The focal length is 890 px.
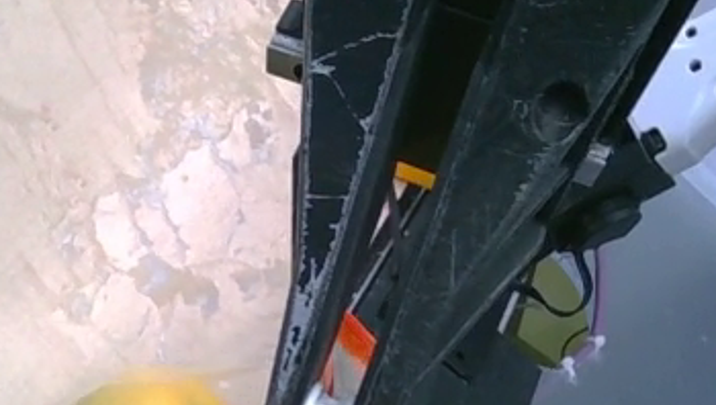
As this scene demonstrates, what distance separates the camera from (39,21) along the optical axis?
484 mm

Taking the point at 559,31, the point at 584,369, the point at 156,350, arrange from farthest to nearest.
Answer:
the point at 584,369, the point at 156,350, the point at 559,31

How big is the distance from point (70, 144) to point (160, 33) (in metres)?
0.108

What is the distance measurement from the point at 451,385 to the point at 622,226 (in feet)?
0.424

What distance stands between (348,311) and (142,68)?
1.249 ft

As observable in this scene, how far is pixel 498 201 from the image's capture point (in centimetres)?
14.4

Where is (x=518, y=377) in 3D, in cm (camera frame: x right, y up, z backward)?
(9.8, -10.8, -53.9)

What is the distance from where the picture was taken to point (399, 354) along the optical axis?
0.493ft

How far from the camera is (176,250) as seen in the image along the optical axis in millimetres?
458

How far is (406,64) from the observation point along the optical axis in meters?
0.145

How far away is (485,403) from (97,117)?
27.2 cm

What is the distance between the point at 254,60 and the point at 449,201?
43.6 cm

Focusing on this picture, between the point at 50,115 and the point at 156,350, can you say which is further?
the point at 50,115

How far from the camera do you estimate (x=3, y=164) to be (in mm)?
425

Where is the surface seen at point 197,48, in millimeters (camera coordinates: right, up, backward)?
(-98, 92, -541)

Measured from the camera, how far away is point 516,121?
5.56 inches

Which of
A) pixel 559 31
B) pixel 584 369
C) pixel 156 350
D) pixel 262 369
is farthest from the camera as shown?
pixel 584 369

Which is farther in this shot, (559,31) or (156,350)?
(156,350)

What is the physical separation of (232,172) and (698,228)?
432 millimetres

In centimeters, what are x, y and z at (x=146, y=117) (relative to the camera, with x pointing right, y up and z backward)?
(-11.8, 4.6, -49.1)

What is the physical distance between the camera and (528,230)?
0.547ft

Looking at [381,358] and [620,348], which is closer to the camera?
[381,358]

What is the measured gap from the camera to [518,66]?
139 millimetres
